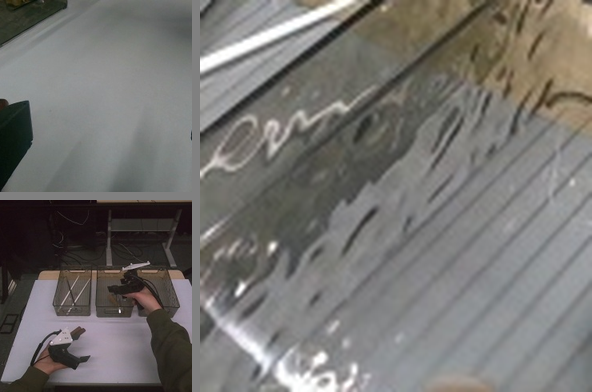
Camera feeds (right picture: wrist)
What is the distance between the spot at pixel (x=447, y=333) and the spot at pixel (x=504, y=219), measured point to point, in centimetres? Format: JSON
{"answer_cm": 5}

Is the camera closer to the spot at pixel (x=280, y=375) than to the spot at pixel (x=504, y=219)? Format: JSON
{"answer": true}

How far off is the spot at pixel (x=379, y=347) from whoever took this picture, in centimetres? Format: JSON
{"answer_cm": 25}

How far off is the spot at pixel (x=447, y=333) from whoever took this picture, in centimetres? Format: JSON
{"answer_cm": 25}

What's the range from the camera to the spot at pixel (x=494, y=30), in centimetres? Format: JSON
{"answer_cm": 25}

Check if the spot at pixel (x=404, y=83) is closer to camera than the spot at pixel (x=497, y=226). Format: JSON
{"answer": true}

